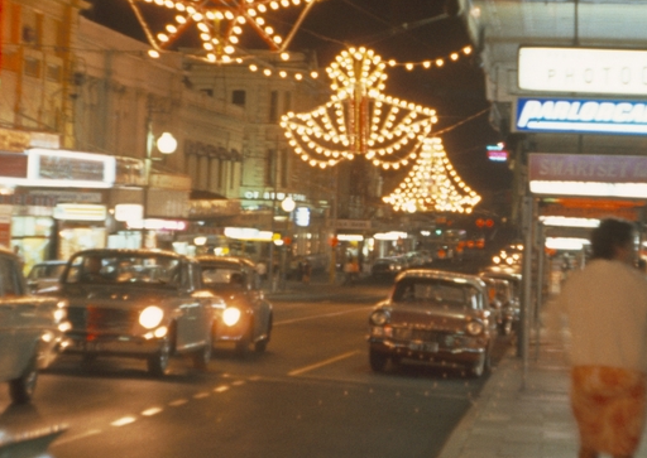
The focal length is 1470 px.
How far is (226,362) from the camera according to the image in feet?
76.4

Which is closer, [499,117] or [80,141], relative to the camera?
[499,117]

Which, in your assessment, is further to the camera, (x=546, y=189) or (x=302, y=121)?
(x=302, y=121)

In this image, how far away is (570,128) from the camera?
46.4 ft

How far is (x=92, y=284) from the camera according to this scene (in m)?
20.0

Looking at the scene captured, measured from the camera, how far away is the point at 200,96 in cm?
6298

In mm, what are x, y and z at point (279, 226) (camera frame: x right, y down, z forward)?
(-2149, -135, 72445)

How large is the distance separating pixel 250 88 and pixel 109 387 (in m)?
58.8

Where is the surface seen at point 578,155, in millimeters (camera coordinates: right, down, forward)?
(3464, -1000, 20037)

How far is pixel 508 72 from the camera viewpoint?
1975 cm

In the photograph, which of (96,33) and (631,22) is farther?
(96,33)

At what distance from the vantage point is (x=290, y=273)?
253 feet

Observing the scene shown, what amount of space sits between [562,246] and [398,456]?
1009 inches

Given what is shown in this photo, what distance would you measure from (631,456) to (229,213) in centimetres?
5862

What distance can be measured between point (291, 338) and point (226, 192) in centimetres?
4017

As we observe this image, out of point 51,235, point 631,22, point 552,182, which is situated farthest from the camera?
point 51,235

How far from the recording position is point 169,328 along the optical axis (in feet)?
63.6

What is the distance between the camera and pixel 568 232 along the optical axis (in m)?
36.6

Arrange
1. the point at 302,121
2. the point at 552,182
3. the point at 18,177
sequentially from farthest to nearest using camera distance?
the point at 302,121, the point at 18,177, the point at 552,182

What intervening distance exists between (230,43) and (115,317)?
6159 mm

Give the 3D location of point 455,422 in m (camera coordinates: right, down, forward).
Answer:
(1.49, 2.18, 16.78)

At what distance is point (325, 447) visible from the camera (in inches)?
540

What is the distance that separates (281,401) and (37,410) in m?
3.41
